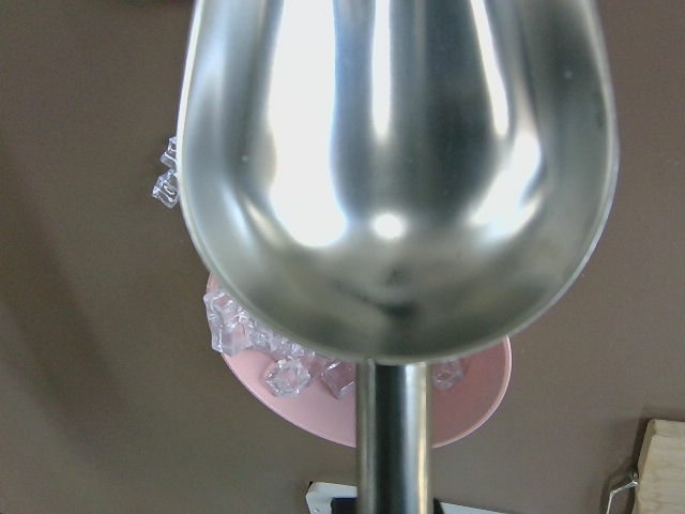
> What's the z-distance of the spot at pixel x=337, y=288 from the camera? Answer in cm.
I'd estimate 11.8 cm.
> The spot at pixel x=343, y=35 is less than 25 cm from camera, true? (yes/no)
Yes.
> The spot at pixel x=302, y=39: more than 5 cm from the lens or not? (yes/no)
Yes.
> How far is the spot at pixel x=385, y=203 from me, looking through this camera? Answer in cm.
It's 12.0 cm away.
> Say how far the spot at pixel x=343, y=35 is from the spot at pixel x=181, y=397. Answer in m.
Straight line: 0.540 m.
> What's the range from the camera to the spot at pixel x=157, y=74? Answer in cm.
36.1 cm, roughly.
